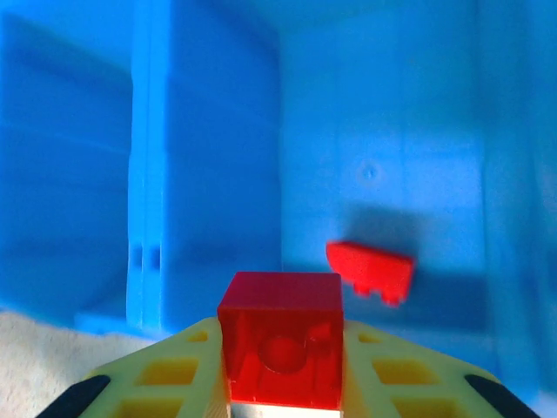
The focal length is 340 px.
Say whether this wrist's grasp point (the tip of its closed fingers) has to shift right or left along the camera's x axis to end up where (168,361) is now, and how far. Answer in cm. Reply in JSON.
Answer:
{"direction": "left", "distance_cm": 2.4}

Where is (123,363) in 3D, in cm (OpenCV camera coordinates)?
(-3.1, 3.0, 6.7)

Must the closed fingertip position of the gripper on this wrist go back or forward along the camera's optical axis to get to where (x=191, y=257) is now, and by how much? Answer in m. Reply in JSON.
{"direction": "forward", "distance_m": 0.073}

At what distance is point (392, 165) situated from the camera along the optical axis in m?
0.211

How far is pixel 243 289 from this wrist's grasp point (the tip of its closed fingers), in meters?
0.018

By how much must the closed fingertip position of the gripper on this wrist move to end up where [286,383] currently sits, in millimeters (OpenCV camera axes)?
(0, 10, -5)

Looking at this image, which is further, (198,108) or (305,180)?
(305,180)

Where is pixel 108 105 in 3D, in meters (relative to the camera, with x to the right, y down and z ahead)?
(-0.149, -0.093, 0.294)

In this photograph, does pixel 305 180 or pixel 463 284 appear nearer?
pixel 463 284

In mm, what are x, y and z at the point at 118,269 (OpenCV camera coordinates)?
(-144, 51, 303)

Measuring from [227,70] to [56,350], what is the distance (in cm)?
35.5

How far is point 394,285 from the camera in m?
0.178

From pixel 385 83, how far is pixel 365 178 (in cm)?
6.2

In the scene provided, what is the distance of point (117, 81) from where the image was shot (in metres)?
0.302

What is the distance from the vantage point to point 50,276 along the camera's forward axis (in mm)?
253

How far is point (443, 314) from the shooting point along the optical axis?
7.65 inches

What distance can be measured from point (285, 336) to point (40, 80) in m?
0.270

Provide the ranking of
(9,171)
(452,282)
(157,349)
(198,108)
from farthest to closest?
(9,171) > (452,282) > (198,108) > (157,349)

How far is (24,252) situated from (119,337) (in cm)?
12.5

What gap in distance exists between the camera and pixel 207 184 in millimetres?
176

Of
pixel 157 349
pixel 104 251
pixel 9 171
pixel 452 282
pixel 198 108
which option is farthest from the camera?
pixel 104 251

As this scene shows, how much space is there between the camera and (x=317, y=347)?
85mm

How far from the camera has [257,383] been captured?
89mm

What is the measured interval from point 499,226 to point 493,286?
32 millimetres

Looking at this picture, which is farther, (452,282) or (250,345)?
(452,282)

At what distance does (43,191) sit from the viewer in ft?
0.811

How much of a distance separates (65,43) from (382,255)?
0.279 meters
